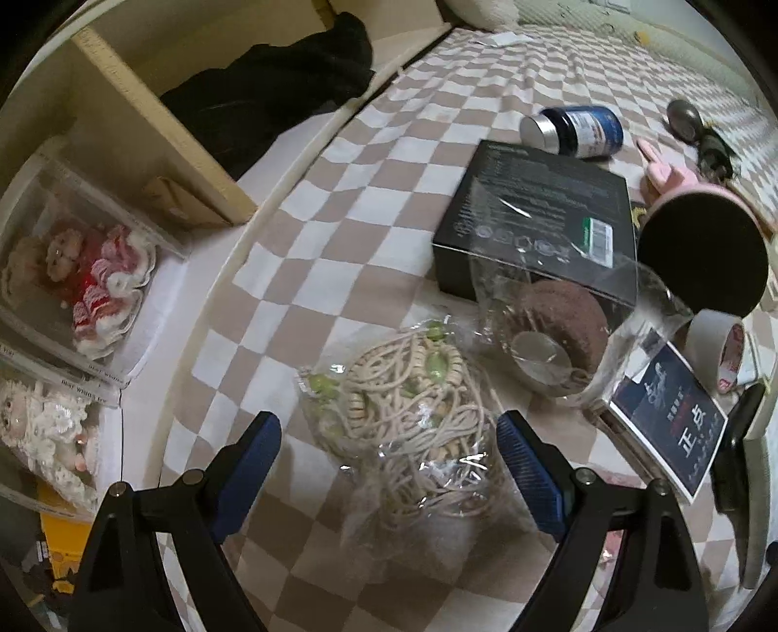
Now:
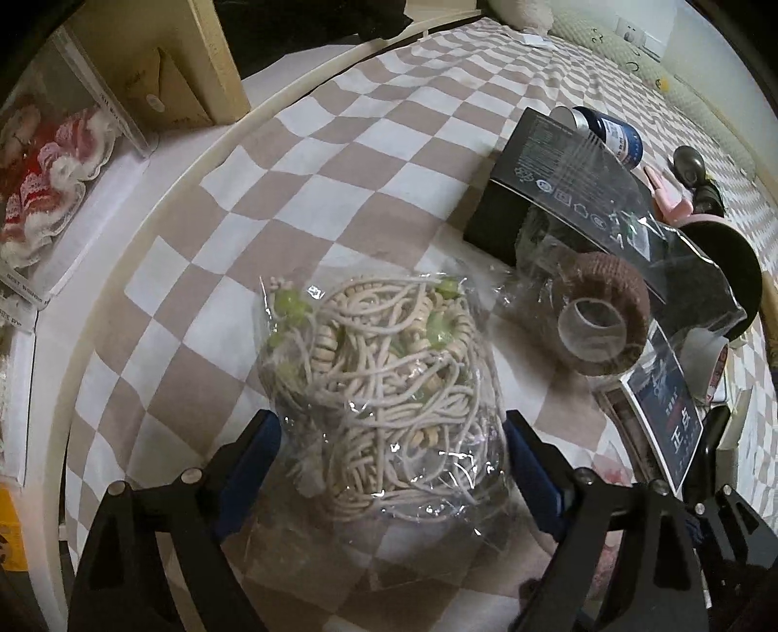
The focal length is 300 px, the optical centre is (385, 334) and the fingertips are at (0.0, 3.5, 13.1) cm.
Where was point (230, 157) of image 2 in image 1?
[252, 254]
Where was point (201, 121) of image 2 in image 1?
[221, 223]
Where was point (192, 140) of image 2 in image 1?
[219, 240]
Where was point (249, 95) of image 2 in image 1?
[252, 194]
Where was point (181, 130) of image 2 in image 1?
[208, 229]
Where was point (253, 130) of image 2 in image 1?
[265, 224]
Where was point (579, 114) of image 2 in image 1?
[544, 118]
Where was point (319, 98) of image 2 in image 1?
[313, 179]
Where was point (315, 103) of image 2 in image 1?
[310, 185]
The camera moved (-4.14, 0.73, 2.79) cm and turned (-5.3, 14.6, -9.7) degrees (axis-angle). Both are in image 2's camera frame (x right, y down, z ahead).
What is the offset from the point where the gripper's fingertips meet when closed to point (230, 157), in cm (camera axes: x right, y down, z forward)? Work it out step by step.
Match in image 1: (252, 254)
Lens distortion: too large to triangulate
Depth by eye ~ 13.6 cm
Right of the camera ~ -9.1 cm
Down from the camera ~ -10.4 cm
Offset = (right, down, depth) - fingertips = (-9.1, -10.4, 13.6) - (0.0, 3.5, 13.1) = (-9.1, -13.9, 0.5) cm
Would the fingertips close on that exact spot? no
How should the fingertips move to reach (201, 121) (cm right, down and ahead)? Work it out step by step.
Match in image 1: (221, 223)
Lens distortion: too large to triangulate
Depth by eye ~ 14.4 cm
Right of the camera ~ -13.3 cm
Down from the camera ~ -15.4 cm
Offset = (right, down, depth) - fingertips = (-13.3, -15.4, 14.4) - (0.0, 3.5, 13.1) = (-13.3, -18.9, 1.3) cm
Would the fingertips close on that exact spot? no
